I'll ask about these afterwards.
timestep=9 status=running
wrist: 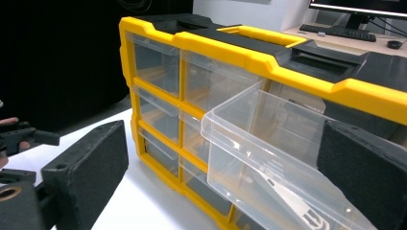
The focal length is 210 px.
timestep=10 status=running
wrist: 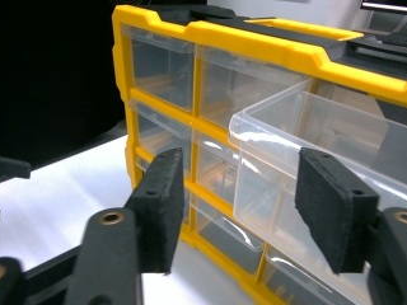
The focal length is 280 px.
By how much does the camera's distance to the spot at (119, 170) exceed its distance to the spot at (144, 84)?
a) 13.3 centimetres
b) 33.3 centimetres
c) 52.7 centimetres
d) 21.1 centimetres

d)

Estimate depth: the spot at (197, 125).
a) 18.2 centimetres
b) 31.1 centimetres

b)

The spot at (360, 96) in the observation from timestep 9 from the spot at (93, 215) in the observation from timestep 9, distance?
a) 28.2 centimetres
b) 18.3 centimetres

b)

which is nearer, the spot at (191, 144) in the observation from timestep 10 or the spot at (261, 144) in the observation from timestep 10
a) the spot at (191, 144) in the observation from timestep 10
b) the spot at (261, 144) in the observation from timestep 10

b)

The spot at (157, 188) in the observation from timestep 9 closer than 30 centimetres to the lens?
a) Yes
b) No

b)

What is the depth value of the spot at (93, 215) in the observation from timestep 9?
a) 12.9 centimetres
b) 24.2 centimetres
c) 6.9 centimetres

c)

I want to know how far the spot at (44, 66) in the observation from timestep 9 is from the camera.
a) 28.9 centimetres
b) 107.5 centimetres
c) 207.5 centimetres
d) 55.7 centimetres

b)

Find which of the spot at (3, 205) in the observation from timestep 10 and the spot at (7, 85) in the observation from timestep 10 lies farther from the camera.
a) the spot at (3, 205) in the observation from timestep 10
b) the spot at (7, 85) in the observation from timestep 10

b)

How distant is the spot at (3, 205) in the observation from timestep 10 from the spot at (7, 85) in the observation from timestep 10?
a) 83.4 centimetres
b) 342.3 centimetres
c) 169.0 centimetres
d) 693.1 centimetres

a)

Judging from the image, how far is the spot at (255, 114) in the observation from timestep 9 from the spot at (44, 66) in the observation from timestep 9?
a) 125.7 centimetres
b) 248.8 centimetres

a)

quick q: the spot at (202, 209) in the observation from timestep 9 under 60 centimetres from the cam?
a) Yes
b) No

a)

